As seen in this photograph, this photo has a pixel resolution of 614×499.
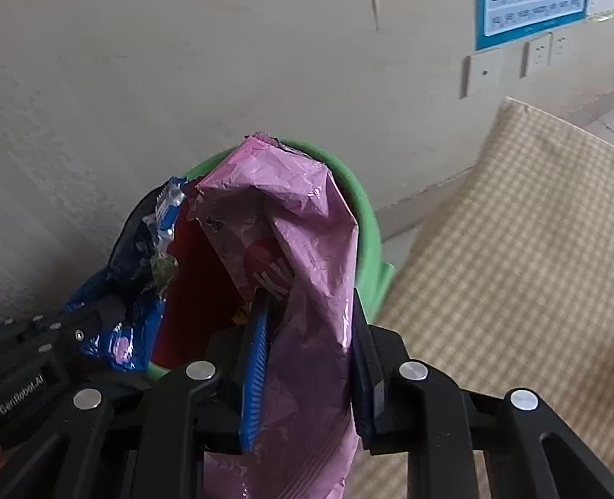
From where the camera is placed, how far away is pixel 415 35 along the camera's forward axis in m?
0.464

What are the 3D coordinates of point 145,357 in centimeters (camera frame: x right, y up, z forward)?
(-9.4, -6.5, 19.6)

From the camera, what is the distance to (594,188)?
280 millimetres

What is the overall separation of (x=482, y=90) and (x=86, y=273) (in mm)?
802

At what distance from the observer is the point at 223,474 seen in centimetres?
9.2

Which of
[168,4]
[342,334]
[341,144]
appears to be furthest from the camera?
[341,144]

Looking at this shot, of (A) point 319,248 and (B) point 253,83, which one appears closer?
(A) point 319,248

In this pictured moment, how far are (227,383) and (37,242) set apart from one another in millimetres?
567

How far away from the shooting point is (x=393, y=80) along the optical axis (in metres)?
0.516

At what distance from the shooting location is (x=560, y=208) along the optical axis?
0.280 metres

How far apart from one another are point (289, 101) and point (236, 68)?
95mm

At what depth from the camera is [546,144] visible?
1.055 feet

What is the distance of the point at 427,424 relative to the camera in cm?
6.2

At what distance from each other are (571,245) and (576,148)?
0.128 metres

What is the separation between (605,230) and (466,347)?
17.9cm

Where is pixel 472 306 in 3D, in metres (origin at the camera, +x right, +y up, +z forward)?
(0.125, -0.045, 0.258)

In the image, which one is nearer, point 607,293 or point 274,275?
point 274,275

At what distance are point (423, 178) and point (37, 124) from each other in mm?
695

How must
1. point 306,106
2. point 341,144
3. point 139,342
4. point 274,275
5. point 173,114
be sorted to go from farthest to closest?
point 341,144
point 306,106
point 173,114
point 139,342
point 274,275

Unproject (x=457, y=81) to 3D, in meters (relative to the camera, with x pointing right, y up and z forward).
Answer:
(0.268, 0.290, 0.565)

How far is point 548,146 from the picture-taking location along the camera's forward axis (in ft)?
1.047

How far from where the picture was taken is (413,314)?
0.265m
